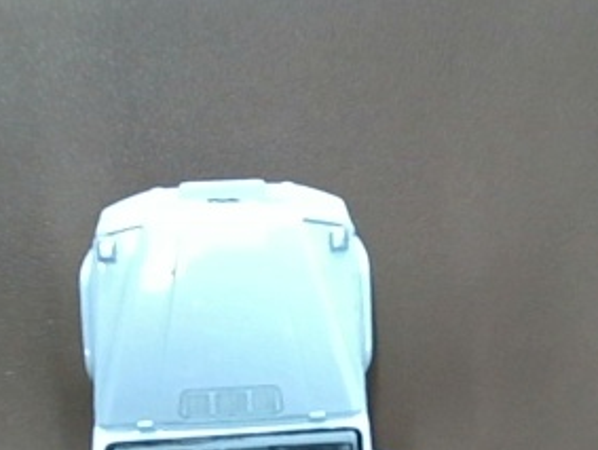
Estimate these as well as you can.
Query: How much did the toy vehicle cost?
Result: Can't tell from the photo.
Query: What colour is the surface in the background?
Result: Brown.
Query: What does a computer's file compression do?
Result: It makes files take up less storage space by encoding their data more efficiently.
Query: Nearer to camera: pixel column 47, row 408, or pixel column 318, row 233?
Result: pixel column 318, row 233
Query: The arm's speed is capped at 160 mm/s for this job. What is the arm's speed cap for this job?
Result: The arm's speed is capped at 160 mm/s.
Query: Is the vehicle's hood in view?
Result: Yes, it is.
